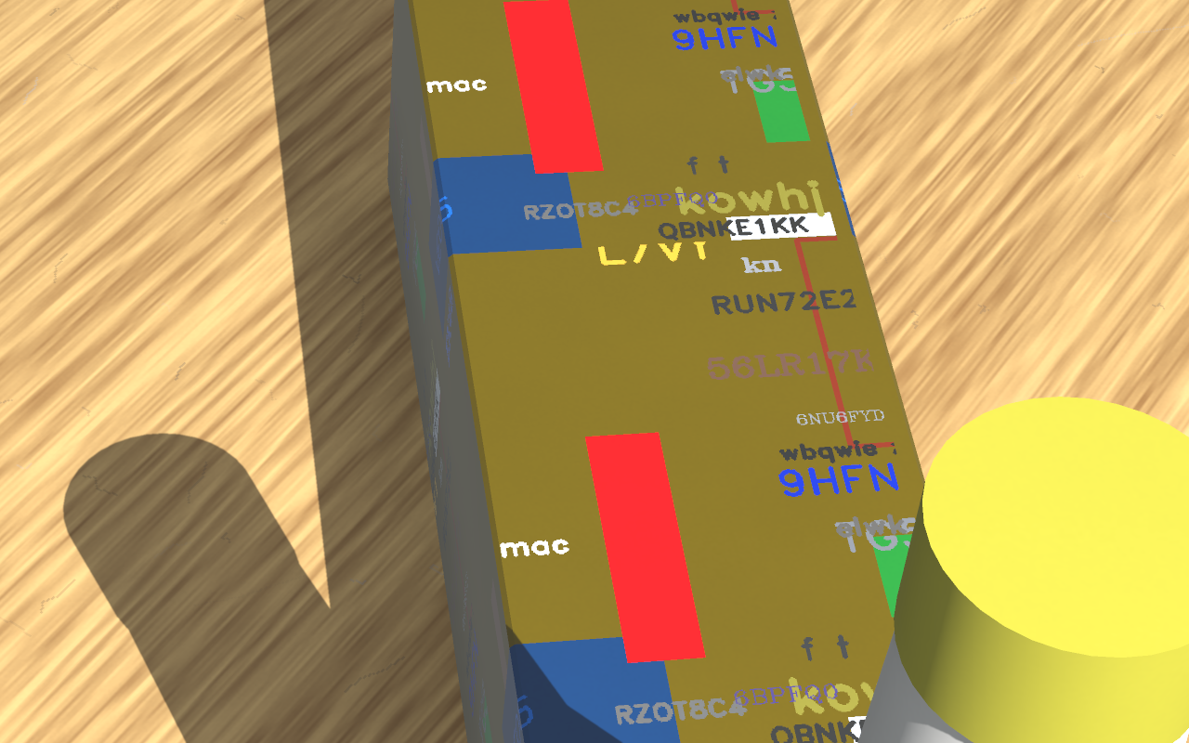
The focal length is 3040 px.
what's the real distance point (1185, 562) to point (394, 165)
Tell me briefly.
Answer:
About 14.0 in apart.
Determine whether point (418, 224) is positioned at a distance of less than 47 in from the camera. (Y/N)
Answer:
Y
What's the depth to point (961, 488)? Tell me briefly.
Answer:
About 10.7 in.
